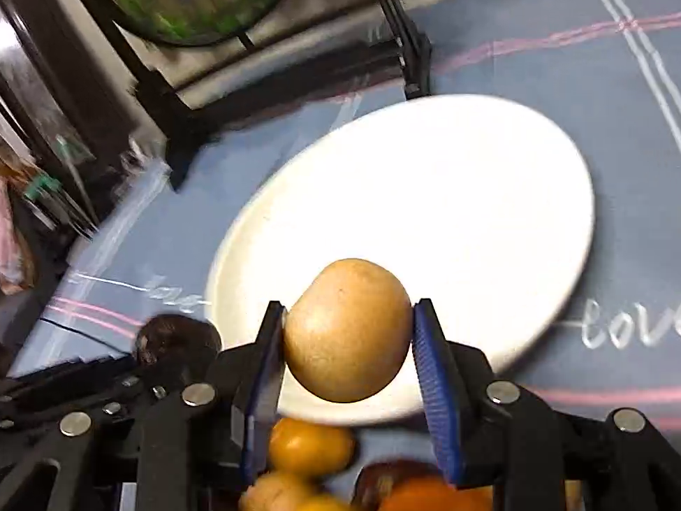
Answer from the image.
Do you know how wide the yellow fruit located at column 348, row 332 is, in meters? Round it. 0.03 meters
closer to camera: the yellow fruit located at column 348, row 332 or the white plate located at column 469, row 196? the yellow fruit
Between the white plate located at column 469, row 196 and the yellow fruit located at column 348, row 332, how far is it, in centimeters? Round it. 20 centimeters
